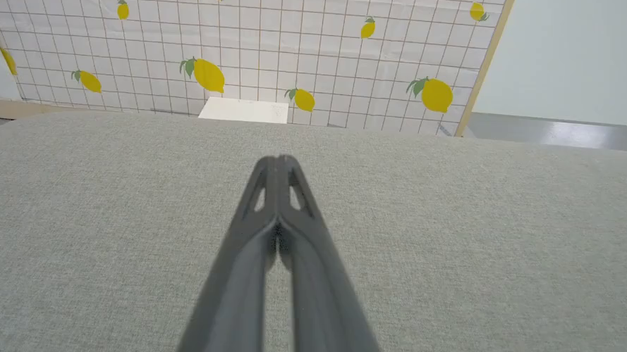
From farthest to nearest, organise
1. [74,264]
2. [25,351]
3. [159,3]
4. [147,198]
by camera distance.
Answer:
[159,3] > [147,198] > [74,264] > [25,351]

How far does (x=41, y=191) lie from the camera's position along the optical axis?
270 mm

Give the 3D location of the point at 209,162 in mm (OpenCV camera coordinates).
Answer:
(-102, -13, 329)

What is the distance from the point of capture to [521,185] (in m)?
0.360

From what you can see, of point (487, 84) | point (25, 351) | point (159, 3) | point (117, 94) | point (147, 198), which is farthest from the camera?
point (487, 84)

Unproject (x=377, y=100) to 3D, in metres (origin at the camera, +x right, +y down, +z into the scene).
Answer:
(0.167, -0.203, 0.938)

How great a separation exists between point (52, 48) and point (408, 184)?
98.3cm

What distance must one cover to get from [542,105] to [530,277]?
1.115m

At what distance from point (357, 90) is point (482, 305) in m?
0.743

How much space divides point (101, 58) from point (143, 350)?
90.1 centimetres

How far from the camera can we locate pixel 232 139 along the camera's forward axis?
0.370m

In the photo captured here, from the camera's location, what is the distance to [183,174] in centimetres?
31.0

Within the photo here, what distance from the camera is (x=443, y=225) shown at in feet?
0.974

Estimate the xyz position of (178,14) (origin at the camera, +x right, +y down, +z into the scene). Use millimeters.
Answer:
(-325, -394, 776)

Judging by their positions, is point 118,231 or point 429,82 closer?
point 118,231

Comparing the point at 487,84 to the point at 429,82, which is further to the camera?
the point at 487,84

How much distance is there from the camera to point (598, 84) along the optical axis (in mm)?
1135

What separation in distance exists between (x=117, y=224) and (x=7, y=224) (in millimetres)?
86

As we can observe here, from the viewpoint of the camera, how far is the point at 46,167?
29.7 centimetres

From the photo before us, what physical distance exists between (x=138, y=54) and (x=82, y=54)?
15.9 centimetres

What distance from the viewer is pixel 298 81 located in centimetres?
89.8

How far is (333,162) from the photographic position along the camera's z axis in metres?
0.348

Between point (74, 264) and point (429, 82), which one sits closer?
point (74, 264)
